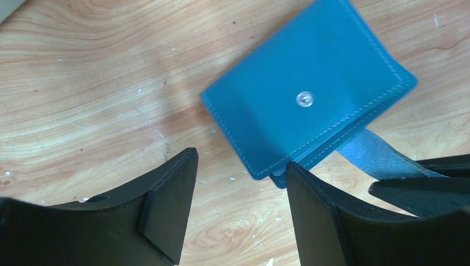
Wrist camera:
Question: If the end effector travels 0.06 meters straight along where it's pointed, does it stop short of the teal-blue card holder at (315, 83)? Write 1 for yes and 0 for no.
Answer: 0

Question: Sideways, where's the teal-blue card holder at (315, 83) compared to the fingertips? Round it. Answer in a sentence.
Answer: Lining my fingers up with the teal-blue card holder at (315, 83) takes a sideways move of 0.04 meters to the right.

